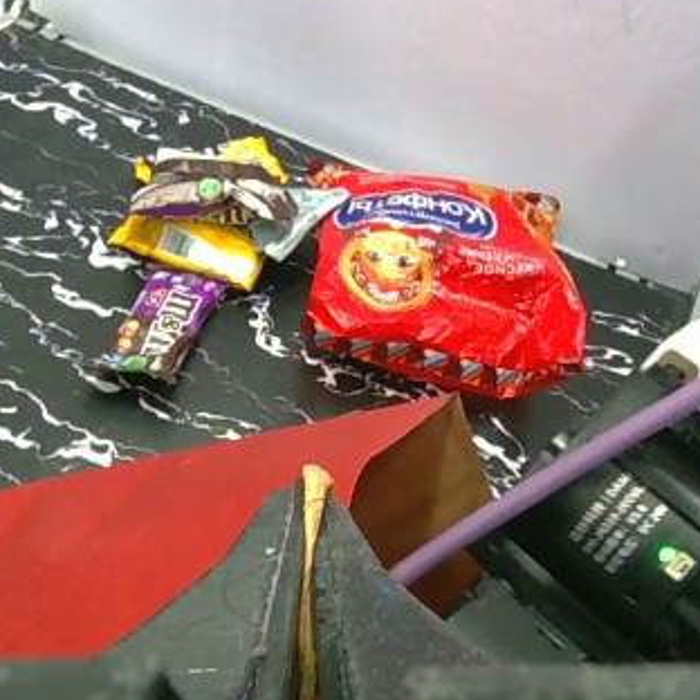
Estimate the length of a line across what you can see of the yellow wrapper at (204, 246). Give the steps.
Actual span ≈ 10.8 cm
Edges: (125, 222), (260, 264)
Span in pixels = √((260 - 125)² + (264 - 222)²) = 141 px
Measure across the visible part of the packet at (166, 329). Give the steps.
Actual span ≈ 5.4 cm
Edges: (130, 309), (193, 344)
Span in pixels = √((193 - 130)² + (344 - 309)²) = 72 px
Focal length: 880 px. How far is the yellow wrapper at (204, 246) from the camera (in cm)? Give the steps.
Depth = focal length · actual span / span in pixels = 880 · 10.8 / 141 = 67.4 cm
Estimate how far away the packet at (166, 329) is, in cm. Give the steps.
Depth = focal length · actual span / span in pixels = 880 · 5.4 / 72 = 66.0 cm
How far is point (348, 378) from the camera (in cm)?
63.6
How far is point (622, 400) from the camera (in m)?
0.248
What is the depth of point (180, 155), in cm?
68.8
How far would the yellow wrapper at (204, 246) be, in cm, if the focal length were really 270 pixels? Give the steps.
Depth = focal length · actual span / span in pixels = 270 · 10.8 / 141 = 20.7 cm
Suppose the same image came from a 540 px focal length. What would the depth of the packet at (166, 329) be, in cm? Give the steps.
Depth = focal length · actual span / span in pixels = 540 · 5.4 / 72 = 40.5 cm
